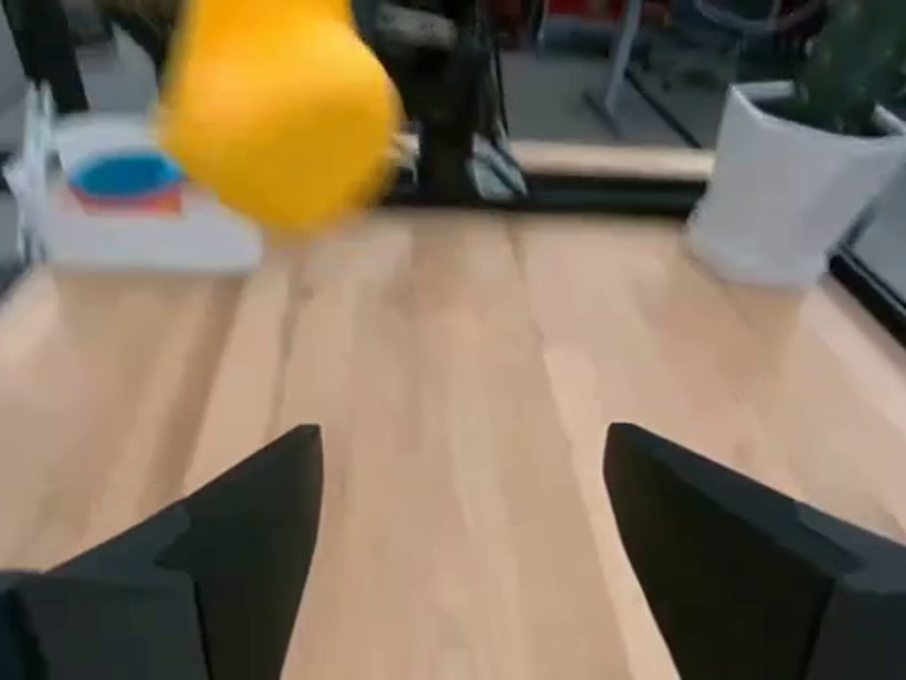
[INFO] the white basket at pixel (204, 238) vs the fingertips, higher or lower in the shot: Higher.
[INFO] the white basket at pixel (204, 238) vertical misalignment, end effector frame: 34 millimetres down.
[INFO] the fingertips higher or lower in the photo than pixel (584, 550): Higher.
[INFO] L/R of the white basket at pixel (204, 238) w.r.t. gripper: Left.
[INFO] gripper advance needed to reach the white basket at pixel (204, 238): 373 millimetres.
